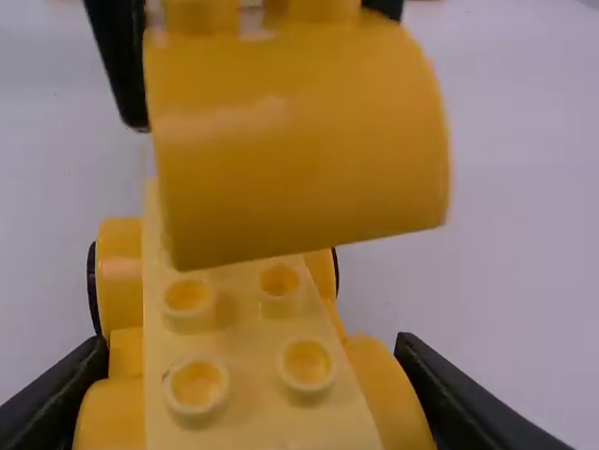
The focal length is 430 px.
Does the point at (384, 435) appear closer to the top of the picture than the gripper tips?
no

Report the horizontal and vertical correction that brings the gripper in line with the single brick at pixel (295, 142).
4 mm right; 58 mm up

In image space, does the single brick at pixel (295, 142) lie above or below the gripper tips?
above

